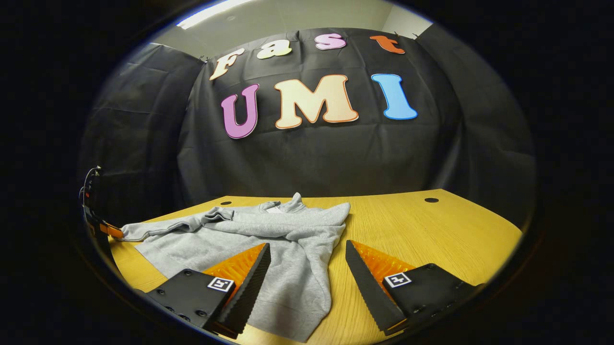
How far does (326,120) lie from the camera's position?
61.1 centimetres

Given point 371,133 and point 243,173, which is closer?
point 371,133

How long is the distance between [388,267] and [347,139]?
0.588 metres

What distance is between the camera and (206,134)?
792 millimetres

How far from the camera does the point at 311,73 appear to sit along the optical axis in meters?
0.590

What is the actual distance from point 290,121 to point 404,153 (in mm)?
519

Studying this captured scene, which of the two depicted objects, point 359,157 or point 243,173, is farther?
point 243,173

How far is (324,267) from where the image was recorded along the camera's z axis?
0.178 m

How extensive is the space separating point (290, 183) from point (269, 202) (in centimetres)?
21.3

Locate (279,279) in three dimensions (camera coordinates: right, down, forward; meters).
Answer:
(-0.037, 0.157, 0.160)

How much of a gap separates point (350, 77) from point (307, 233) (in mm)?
729

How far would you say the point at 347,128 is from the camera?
59.7 centimetres

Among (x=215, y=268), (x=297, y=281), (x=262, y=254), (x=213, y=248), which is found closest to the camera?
(x=215, y=268)

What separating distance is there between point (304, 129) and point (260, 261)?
621mm

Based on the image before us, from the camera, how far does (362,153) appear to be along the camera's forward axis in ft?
1.962

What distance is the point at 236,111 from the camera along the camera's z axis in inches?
28.08

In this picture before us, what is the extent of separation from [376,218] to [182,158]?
1.297m

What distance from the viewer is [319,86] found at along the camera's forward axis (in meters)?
0.591

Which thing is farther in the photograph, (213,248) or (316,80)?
(316,80)

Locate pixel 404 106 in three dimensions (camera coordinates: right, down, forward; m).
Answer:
(0.428, -0.355, 0.511)

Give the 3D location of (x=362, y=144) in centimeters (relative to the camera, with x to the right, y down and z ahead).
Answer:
(22.4, -14.8, 59.3)

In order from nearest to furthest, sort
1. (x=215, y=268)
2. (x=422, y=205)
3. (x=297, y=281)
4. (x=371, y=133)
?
(x=215, y=268)
(x=297, y=281)
(x=422, y=205)
(x=371, y=133)

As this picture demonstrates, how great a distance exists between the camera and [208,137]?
2.597 feet
